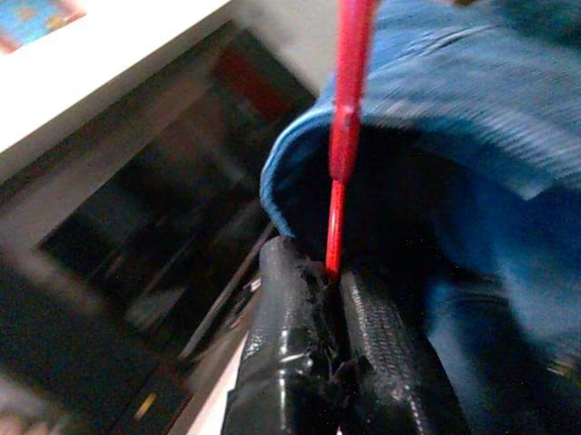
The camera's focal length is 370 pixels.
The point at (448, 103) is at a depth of 8.0 cm.
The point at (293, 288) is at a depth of 6.8 cm.
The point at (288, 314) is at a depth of 6.3 cm.
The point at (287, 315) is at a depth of 6.2 cm.
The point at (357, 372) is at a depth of 6.0 cm.
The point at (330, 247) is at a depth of 8.3 cm.
